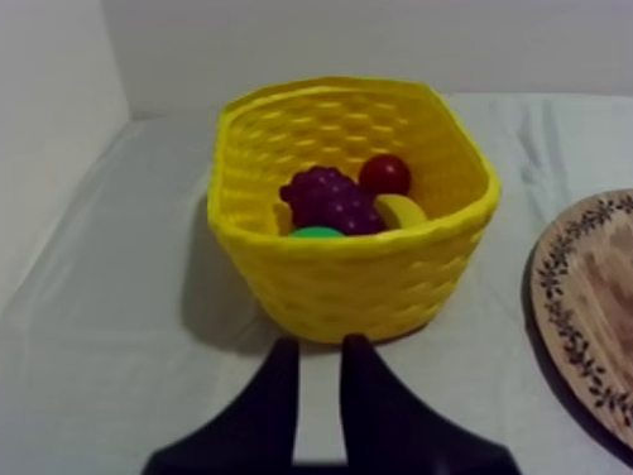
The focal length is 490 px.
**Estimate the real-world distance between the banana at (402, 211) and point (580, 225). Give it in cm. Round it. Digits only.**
18

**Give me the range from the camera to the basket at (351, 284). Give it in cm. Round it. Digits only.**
30

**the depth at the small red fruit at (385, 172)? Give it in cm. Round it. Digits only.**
45

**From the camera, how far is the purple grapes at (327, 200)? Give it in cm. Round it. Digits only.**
38

